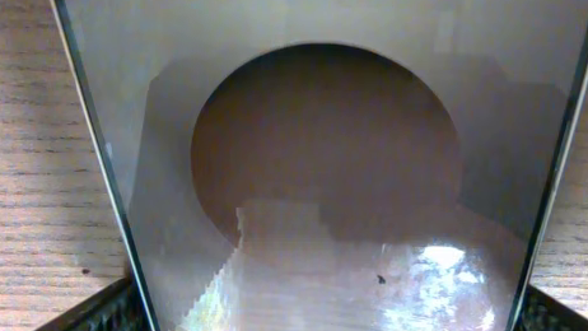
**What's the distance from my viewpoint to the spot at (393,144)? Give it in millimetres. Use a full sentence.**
Looking through the camera, the spot at (393,144) is about 72 millimetres away.

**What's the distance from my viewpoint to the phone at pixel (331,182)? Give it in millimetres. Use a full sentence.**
Looking through the camera, the phone at pixel (331,182) is about 77 millimetres away.

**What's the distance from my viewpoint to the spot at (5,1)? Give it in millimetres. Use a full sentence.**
Looking through the camera, the spot at (5,1) is about 70 millimetres away.

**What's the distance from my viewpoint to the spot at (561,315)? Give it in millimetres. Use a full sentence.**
Looking through the camera, the spot at (561,315) is about 73 millimetres away.

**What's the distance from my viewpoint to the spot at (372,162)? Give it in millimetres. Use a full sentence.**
Looking through the camera, the spot at (372,162) is about 74 millimetres away.

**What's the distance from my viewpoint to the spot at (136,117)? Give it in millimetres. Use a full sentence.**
Looking through the camera, the spot at (136,117) is about 74 millimetres away.

